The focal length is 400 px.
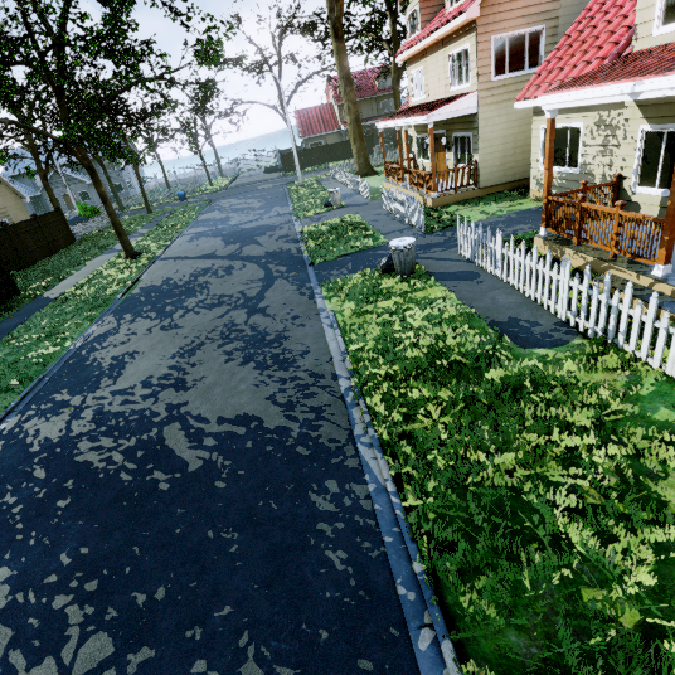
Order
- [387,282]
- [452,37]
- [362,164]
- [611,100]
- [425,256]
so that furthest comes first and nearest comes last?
[362,164]
[452,37]
[425,256]
[387,282]
[611,100]

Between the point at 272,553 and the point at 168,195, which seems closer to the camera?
the point at 272,553

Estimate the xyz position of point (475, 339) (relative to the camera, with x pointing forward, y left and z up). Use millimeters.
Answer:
(7171, -2392, -20)

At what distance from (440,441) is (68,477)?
5.54m

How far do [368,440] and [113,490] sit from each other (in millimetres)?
3663

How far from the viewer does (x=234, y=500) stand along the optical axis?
16.8ft

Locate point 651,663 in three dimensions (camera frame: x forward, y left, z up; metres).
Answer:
(3.08, -2.26, -2.35)

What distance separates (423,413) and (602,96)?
654cm

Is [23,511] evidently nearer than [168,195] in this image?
Yes

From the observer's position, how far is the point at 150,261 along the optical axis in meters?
18.4

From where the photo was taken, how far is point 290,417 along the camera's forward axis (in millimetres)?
6421

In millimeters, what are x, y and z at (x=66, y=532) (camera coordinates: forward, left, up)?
(5091, 3504, -2497)

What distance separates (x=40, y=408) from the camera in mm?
8029

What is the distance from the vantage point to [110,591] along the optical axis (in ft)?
14.1

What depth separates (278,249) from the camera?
1605 centimetres

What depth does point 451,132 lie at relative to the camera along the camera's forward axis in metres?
17.9

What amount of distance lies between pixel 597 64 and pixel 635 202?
4152 mm

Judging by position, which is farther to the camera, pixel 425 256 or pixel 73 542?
pixel 425 256

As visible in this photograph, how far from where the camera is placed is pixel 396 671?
10.9 ft

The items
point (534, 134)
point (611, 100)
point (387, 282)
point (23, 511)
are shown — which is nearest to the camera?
point (23, 511)

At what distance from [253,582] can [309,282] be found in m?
8.89

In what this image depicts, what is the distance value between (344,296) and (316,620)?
7502 millimetres

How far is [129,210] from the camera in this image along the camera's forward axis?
144 feet
